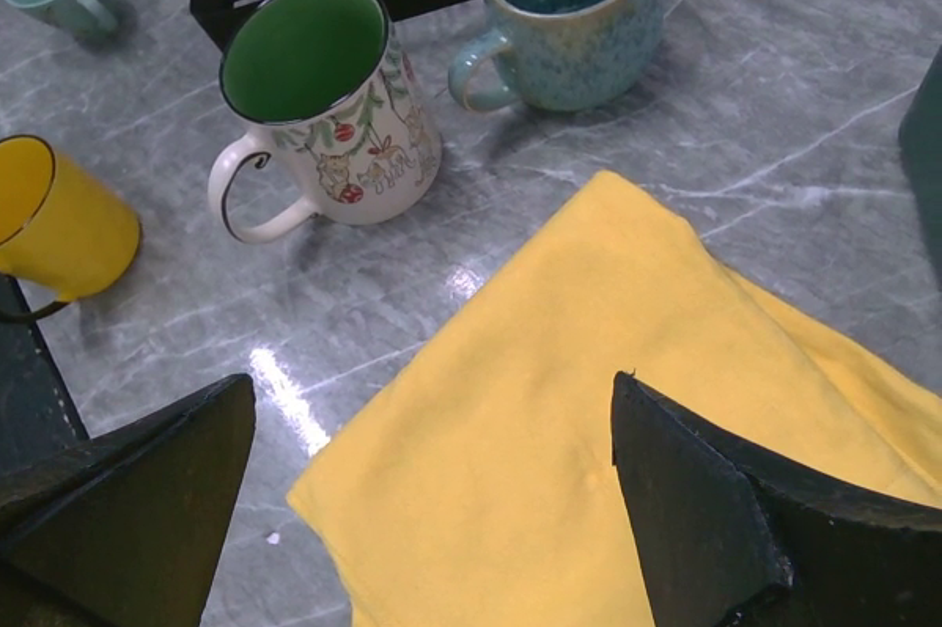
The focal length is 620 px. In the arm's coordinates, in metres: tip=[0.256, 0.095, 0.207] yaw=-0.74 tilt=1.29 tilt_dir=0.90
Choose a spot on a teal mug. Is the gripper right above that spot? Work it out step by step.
Teal mug: pixel (573, 38)
Spot straight below the gripper: (527, 485)
Offset right in the picture ~ 0.042 m
Offset up in the picture ~ 0.231 m
Picture right, in the arm's axes = (cos(yaw), sin(yaw)) = (cos(-0.74), sin(-0.74)) = (0.738, -0.674)
Picture up, in the arm's axes = (-sin(yaw), cos(yaw)) = (0.674, 0.738)
Move = offset right * picture right + offset up * picture up = 0.042 * (0.738, -0.674) + 0.231 * (0.674, 0.738) = (0.187, 0.142) m
Target = tip + move = (0.256, 0.095) + (0.187, 0.142) = (0.443, 0.237) m
Length of the move = sqrt(0.187**2 + 0.142**2) = 0.235 m
Lined up (within 0.02 m)? 0.235 >= 0.02, so no
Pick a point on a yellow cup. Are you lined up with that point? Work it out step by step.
Yellow cup: pixel (18, 179)
Spot straight below the gripper: (527, 485)
Offset right in the picture ~ -0.339 m
Offset up in the picture ~ 0.209 m
Picture right, in the arm's axes = (cos(yaw), sin(yaw)) = (cos(-0.74), sin(-0.74)) = (0.738, -0.674)
Picture up, in the arm's axes = (-sin(yaw), cos(yaw)) = (0.674, 0.738)
Move = offset right * picture right + offset up * picture up = -0.339 * (0.738, -0.674) + 0.209 * (0.674, 0.738) = (-0.109, 0.383) m
Target = tip + move = (0.256, 0.095) + (-0.109, 0.383) = (0.147, 0.478) m
Length of the move = sqrt((-0.109)**2 + 0.383**2) = 0.398 m
Lined up (within 0.02 m)? 0.398 >= 0.02, so no
